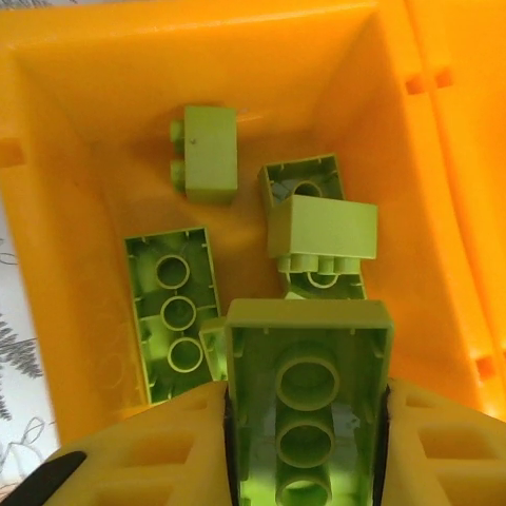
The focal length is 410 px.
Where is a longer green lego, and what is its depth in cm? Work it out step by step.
Position in the image: (308, 361)
Edge pixels: (232, 402), (380, 402)
Span in the image = 380 - 232 = 148 px
Physical span: about 2.9 cm
Distance = focal length * physical span / span in the image = 410 * 2.9 / 148 = 8.0 cm
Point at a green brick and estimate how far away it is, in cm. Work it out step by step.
Position in the image: (172, 278)
Edge pixels: (136, 321), (218, 308)
Span in the image = sqrt((218 - 136)^2 + (321 - 308)^2) = 83 px
Physical span: about 3.1 cm
Distance = focal length * physical span / span in the image = 410 * 3.1 / 83 = 15.3 cm
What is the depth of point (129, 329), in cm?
15.1
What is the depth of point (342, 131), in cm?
16.8
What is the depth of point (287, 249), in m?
0.136
